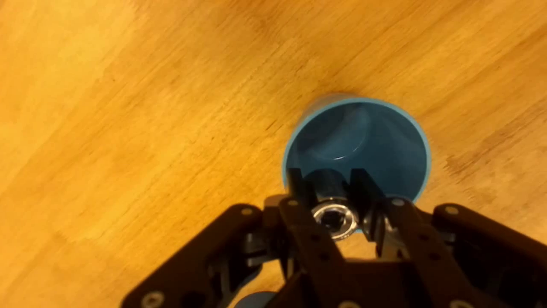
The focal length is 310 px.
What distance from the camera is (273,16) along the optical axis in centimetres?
22.3

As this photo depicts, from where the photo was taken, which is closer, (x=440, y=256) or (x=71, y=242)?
(x=440, y=256)

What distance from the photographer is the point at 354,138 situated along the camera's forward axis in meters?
0.243

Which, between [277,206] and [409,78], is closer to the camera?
[277,206]

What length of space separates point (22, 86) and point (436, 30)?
0.318m

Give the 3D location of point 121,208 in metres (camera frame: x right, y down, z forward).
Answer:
(-0.140, 0.049, 0.286)

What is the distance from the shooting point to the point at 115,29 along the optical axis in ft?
0.757

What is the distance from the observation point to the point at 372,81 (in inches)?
9.26

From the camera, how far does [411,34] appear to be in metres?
0.222

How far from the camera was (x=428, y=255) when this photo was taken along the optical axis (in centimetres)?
8.9

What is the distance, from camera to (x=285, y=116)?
0.248m

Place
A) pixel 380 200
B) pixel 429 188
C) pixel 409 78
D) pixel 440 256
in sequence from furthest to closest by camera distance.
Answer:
1. pixel 429 188
2. pixel 409 78
3. pixel 380 200
4. pixel 440 256

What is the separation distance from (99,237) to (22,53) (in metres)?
0.168

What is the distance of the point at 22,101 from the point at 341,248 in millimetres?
297

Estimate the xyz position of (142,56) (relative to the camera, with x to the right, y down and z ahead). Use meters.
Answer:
(-0.100, -0.075, 0.237)

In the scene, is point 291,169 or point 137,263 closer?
point 291,169

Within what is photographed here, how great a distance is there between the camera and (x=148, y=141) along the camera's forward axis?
261mm

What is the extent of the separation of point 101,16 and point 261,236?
0.691 ft

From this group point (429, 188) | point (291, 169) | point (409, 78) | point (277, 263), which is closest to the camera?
point (291, 169)

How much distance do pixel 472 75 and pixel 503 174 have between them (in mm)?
89

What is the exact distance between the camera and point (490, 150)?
0.249 m

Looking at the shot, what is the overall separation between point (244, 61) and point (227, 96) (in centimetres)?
3.0

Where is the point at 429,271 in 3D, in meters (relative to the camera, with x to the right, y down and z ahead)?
(0.040, 0.030, 0.082)
